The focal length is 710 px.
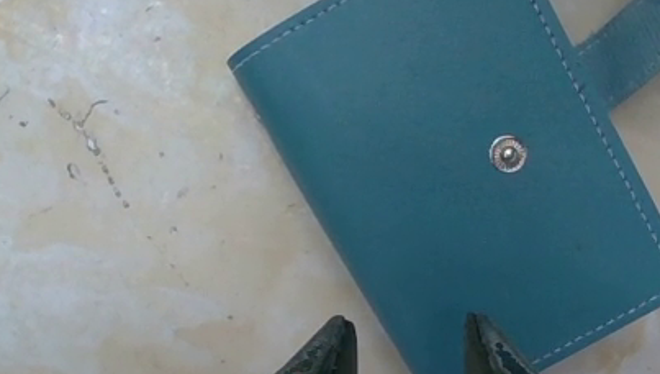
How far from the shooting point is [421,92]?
6.53 inches

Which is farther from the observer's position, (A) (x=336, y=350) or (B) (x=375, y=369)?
(B) (x=375, y=369)

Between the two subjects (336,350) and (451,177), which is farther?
(451,177)

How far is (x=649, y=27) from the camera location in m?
0.179

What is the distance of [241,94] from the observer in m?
0.193

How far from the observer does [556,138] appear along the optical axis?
16.4 cm

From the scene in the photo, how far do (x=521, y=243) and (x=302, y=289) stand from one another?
6.1 centimetres

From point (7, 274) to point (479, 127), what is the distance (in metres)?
0.123

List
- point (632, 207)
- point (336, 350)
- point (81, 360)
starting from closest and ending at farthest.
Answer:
point (336, 350)
point (632, 207)
point (81, 360)

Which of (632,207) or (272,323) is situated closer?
(632,207)

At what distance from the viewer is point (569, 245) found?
16.5cm

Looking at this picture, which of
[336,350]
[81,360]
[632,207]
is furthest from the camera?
[81,360]

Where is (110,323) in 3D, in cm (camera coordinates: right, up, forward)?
(-5.6, -3.5, 18.9)

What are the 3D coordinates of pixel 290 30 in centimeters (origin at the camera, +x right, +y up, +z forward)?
(-0.8, 3.6, 16.8)

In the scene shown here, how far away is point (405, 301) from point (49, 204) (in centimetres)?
9.3

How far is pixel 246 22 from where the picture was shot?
193 millimetres

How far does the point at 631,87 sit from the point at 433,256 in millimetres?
73

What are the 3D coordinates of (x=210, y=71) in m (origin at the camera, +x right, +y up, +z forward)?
(-0.030, 0.030, 0.192)

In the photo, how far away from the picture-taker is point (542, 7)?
0.162 m

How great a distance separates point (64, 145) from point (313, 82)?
6.8cm

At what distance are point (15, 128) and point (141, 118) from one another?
0.030 metres

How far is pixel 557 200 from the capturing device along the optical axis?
0.164 meters

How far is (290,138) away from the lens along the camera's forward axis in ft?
0.565
